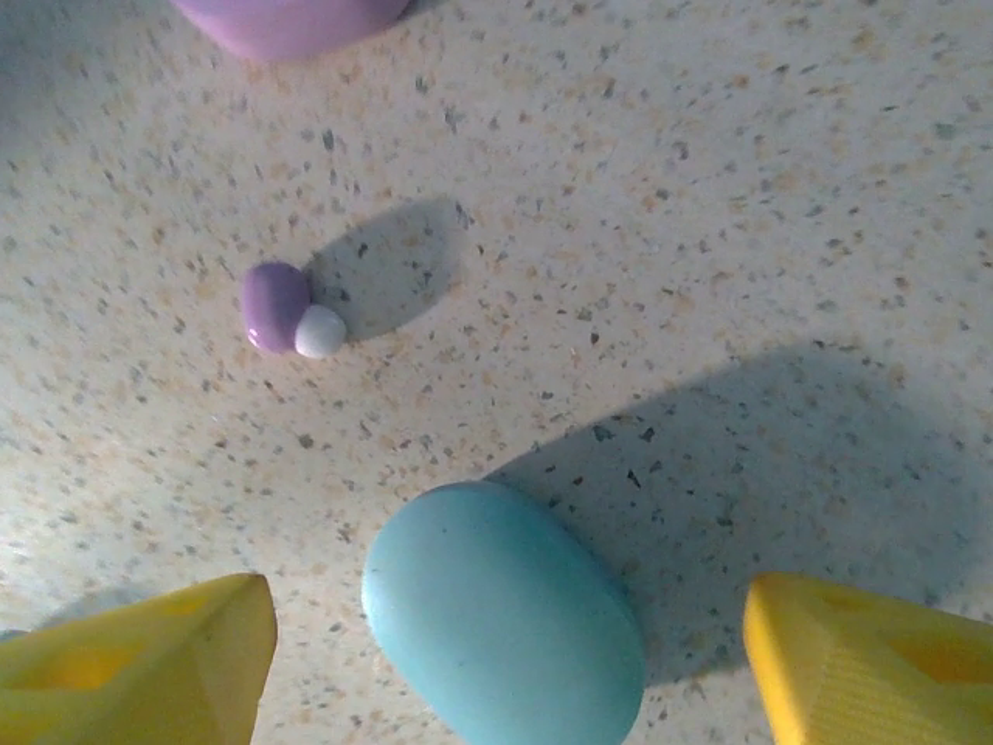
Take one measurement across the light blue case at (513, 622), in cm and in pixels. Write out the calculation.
Physical size: about 4.2 cm
Opposite edges: (430, 706), (586, 550)
Apparent size = sqrt((586 - 430)^2 + (706 - 550)^2) = 221 px
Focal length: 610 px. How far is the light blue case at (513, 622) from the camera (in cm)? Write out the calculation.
Distance from the camera = focal length * physical size / apparent size = 610 * 4.2 / 221 = 11.6 cm
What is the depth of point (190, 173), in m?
0.16
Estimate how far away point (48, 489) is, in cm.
16.0
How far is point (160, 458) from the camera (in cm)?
15.5
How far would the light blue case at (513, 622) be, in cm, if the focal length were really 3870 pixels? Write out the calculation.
Distance from the camera = focal length * physical size / apparent size = 3870 * 4.2 / 221 = 73.5 cm
